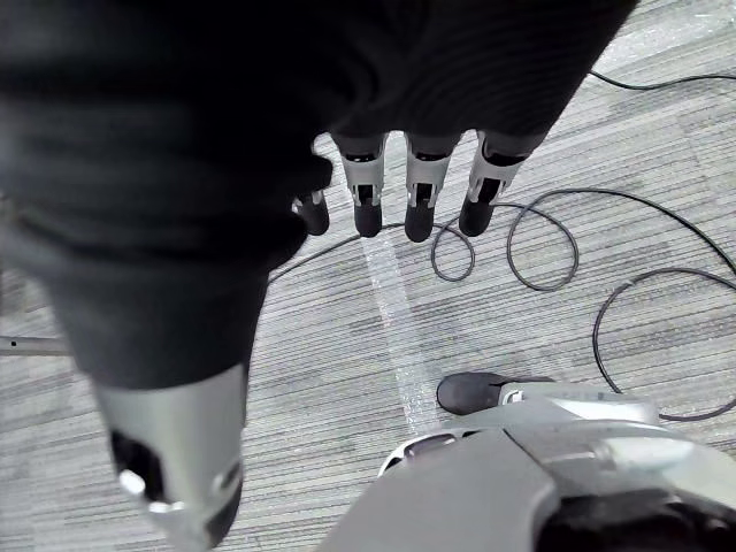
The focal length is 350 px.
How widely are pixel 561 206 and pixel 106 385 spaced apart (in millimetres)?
645

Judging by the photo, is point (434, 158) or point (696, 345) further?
point (696, 345)

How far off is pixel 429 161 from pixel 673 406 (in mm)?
592

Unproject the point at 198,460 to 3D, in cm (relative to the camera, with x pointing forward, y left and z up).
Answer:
(7.0, 3.2, -3.4)

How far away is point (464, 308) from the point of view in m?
0.578

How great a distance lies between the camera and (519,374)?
0.544 metres

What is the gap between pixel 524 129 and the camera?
9.3cm

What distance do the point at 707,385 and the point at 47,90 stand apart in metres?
0.710

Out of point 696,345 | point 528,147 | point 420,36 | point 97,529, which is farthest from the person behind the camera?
point 97,529

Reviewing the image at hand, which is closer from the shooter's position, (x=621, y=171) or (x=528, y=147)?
(x=528, y=147)

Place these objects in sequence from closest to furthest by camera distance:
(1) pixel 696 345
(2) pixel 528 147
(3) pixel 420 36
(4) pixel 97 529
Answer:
(3) pixel 420 36, (2) pixel 528 147, (1) pixel 696 345, (4) pixel 97 529

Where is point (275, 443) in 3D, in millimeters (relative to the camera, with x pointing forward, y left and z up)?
(627, 151, -278)

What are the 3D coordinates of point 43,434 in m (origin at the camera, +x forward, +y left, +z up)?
(0.763, 0.702, -0.323)

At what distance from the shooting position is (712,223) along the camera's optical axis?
508 mm

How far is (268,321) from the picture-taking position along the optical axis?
26.13 inches

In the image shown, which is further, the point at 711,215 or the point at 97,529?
the point at 97,529

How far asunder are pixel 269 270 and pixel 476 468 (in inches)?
4.50

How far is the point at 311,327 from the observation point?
64.1 cm

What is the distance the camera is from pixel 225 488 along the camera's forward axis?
76 millimetres

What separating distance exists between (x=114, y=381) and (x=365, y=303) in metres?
0.564

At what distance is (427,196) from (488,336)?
45.5 centimetres

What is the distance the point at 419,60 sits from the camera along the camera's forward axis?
2.58 inches

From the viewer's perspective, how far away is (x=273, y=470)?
62.2 cm
